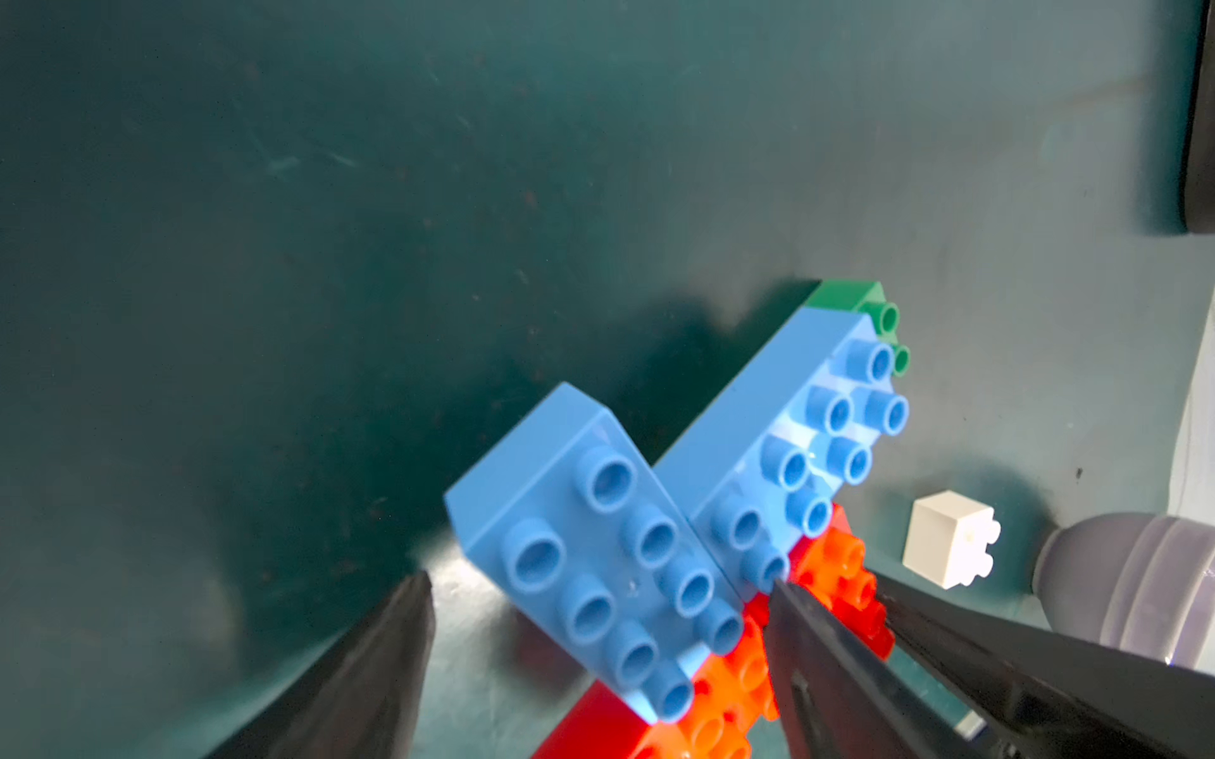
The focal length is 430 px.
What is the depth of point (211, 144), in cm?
7.1
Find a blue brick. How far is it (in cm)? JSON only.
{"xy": [567, 520], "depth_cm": 7.5}
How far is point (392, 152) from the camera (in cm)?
8.3
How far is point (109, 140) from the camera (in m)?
0.066
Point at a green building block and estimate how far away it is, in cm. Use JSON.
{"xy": [837, 293], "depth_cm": 13.3}
